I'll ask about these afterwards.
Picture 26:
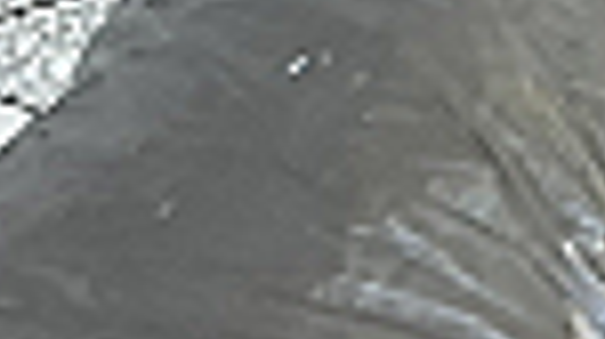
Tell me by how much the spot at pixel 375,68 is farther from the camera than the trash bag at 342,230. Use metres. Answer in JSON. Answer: {"estimate_m": 0.030}
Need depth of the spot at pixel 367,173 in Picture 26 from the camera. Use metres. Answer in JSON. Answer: {"estimate_m": 0.146}
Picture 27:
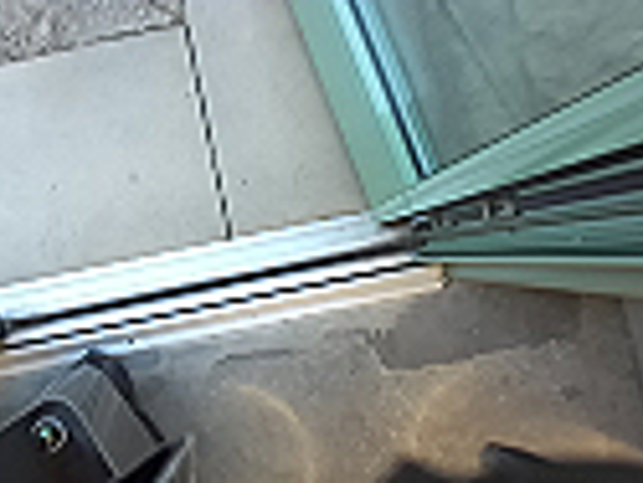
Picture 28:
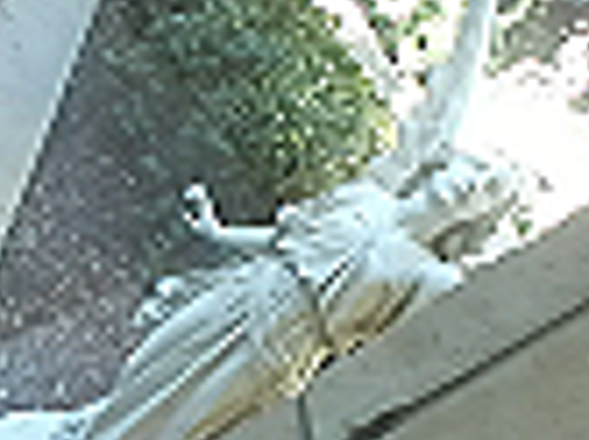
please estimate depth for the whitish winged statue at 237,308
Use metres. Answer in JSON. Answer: {"estimate_m": 1.083}
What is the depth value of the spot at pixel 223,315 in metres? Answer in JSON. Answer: {"estimate_m": 1.046}
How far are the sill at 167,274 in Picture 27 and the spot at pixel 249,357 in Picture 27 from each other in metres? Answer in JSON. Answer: {"estimate_m": 0.273}
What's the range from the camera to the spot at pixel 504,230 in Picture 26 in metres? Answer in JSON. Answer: {"estimate_m": 0.132}
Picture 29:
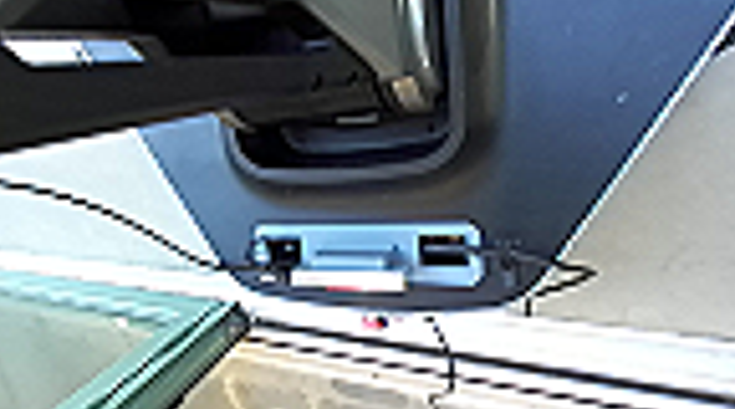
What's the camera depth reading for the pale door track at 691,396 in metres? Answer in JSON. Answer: {"estimate_m": 0.666}
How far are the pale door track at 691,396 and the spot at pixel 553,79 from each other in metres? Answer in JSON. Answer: {"estimate_m": 0.599}
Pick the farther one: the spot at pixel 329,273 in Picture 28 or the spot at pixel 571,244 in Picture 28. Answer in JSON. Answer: {"estimate": "spot at pixel 329,273 in Picture 28"}
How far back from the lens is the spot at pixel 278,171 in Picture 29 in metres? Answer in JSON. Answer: {"estimate_m": 0.437}
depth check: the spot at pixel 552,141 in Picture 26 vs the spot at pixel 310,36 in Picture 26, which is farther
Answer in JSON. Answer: {"estimate": "spot at pixel 310,36 in Picture 26"}
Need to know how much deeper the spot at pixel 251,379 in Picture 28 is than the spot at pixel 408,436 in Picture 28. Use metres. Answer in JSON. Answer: {"estimate_m": 0.490}
